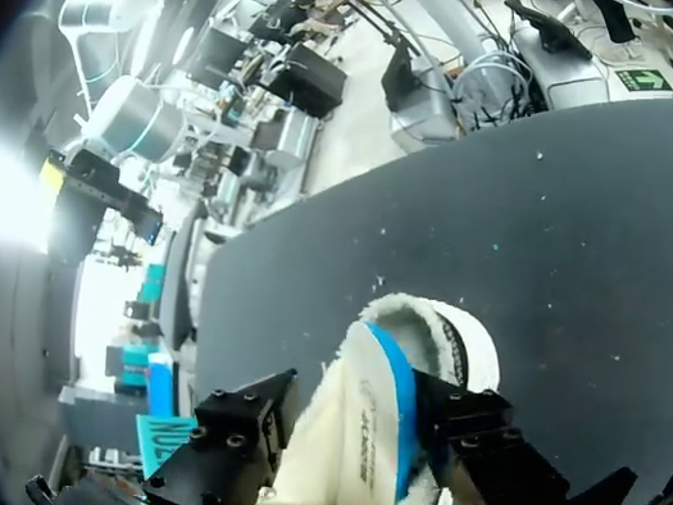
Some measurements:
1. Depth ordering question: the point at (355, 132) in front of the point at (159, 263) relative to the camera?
yes
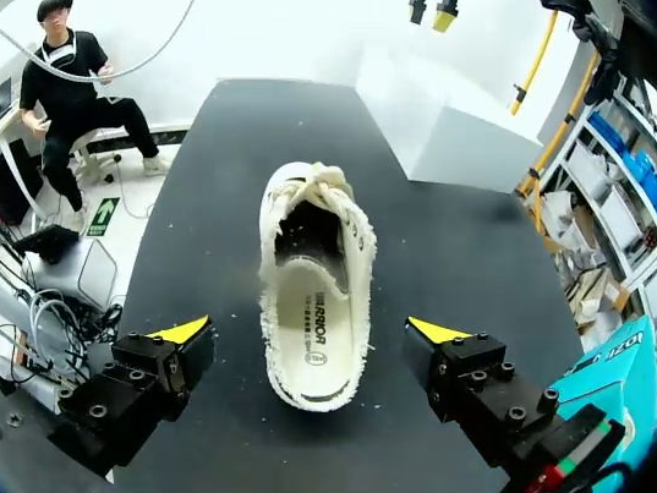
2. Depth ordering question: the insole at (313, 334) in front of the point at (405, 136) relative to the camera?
yes
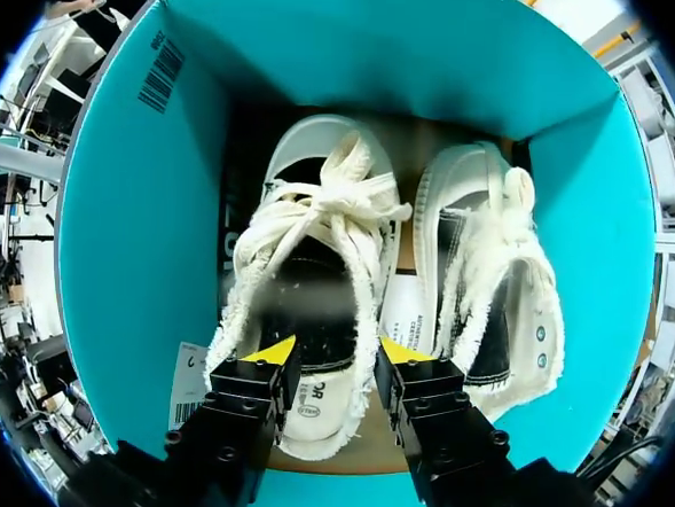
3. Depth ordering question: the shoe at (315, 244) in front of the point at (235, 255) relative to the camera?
no
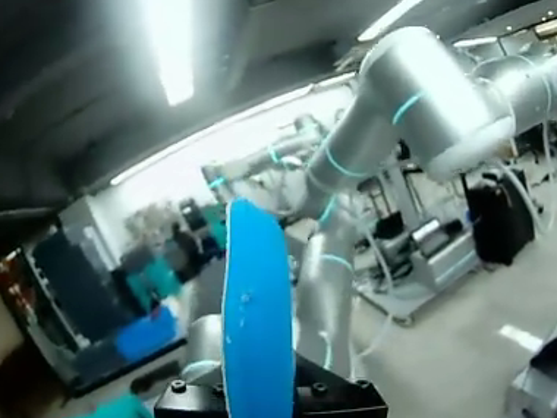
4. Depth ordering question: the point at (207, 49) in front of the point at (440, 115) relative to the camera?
no
